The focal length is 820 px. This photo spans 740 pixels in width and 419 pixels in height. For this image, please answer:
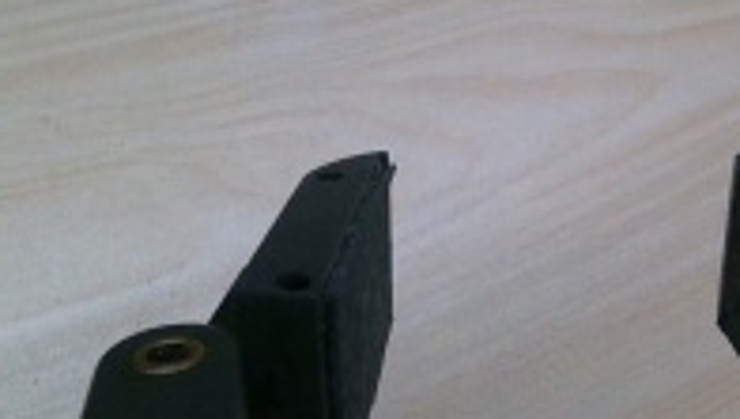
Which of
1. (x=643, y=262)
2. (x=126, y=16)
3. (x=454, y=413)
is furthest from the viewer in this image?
(x=126, y=16)

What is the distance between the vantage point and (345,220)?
9.6 cm

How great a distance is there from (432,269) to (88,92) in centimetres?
8.7

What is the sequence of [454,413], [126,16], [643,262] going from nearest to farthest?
[454,413] → [643,262] → [126,16]

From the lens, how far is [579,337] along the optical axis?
0.17m

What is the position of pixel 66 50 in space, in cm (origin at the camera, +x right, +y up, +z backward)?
(-6.8, 3.6, -20.2)

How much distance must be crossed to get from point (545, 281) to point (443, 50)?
6.8 cm

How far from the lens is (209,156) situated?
0.627 feet

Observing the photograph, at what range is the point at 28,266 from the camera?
0.18m

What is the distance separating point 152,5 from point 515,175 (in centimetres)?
9.7

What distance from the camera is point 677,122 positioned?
20.7 cm

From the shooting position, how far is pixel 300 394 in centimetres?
8.5

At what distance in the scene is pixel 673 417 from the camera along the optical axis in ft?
0.55

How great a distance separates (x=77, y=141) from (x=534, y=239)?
103mm

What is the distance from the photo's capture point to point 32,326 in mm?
169

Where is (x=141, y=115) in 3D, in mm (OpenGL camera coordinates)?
(-50, 21, -195)

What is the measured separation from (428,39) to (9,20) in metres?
0.10

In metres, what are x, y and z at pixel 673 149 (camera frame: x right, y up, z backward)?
(0.078, 0.016, -0.202)

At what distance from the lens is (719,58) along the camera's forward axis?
0.719 feet

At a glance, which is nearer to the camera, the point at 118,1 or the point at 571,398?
the point at 571,398

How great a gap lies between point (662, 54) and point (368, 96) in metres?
0.08

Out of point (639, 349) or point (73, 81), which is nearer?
point (639, 349)
